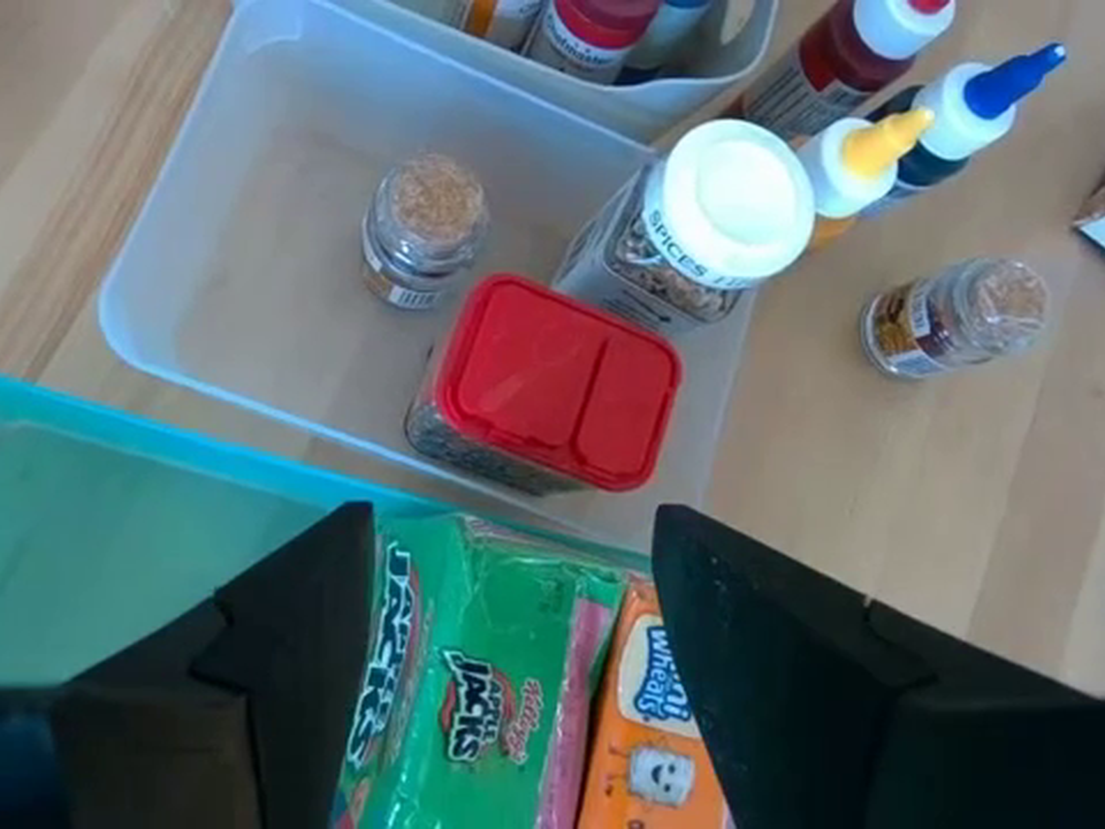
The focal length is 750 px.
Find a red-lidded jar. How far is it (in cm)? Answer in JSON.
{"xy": [539, 411], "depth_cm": 20.5}
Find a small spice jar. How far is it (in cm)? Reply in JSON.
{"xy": [427, 210], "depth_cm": 23.2}
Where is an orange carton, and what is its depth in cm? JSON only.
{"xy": [652, 791], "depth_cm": 15.1}
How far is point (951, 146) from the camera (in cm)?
24.3
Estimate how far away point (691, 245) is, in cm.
19.4
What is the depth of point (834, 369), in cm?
32.3
